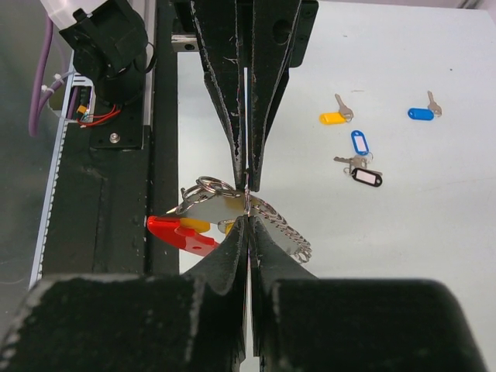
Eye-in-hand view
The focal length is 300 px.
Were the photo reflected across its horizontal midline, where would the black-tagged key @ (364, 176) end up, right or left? Right.
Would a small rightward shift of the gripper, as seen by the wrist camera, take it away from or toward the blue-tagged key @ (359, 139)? Toward.
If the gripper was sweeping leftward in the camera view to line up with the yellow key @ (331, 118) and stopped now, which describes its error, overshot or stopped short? Overshot.
